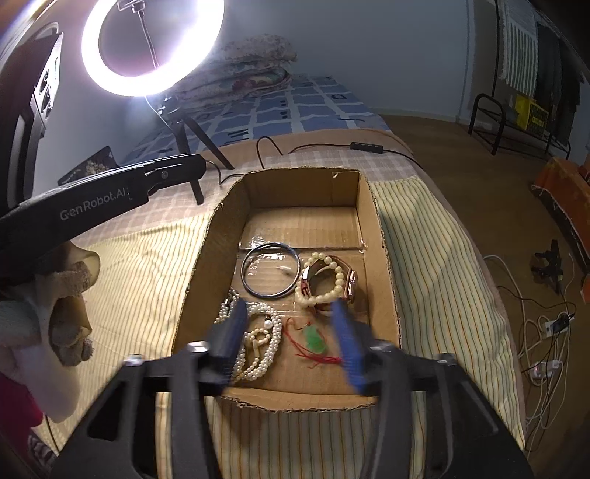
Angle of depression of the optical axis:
49 deg
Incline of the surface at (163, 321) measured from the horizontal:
0 deg
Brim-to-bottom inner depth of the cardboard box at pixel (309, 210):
55 mm
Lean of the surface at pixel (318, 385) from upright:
87 deg
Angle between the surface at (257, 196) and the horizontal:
83 deg
